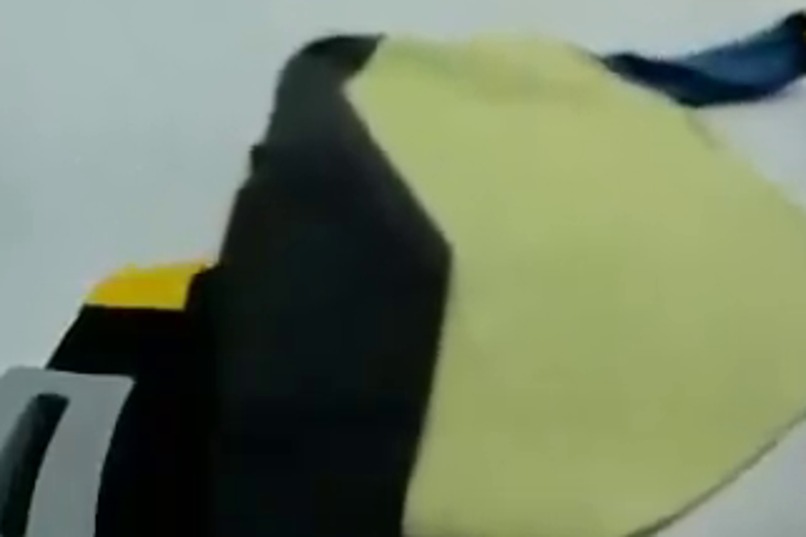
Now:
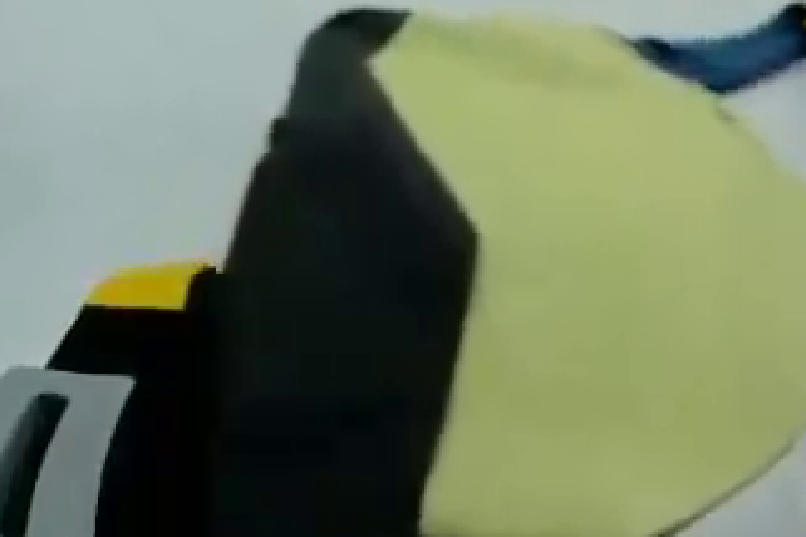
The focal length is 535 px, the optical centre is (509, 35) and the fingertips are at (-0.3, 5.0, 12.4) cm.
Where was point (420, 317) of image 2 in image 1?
[400, 328]
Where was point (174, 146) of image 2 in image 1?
[158, 172]
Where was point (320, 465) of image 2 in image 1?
[308, 469]
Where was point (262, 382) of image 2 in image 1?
[260, 385]
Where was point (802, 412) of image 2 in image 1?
[781, 415]
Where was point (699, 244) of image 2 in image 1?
[676, 255]
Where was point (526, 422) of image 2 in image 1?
[506, 428]
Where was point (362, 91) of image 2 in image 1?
[339, 116]
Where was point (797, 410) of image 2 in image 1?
[777, 413]
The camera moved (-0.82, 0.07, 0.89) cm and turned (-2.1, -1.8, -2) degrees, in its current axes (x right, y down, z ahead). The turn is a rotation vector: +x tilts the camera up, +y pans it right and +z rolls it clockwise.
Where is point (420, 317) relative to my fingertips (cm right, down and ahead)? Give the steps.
Match in image 1: (400, 328)
Lens distortion: too large to triangulate
Depth ≈ 20.8 cm
Right of the camera ≈ -3.9 cm
Down from the camera ≈ 12.3 cm
From the fingertips = (right, down, depth) - fingertips = (-3.9, 12.3, 20.8) - (-0.3, 5.0, 12.4) = (-3.6, 7.3, 8.4) cm
Between the fingers? no
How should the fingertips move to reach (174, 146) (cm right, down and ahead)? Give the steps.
Match in image 1: (158, 172)
Lens distortion: too large to triangulate
Depth ≈ 25.3 cm
Right of the camera ≈ -18.8 cm
Down from the camera ≈ 6.3 cm
From the fingertips = (right, down, depth) - fingertips = (-18.8, 6.3, 25.3) - (-0.3, 5.0, 12.4) = (-18.5, 1.3, 12.9) cm
Between the fingers? no
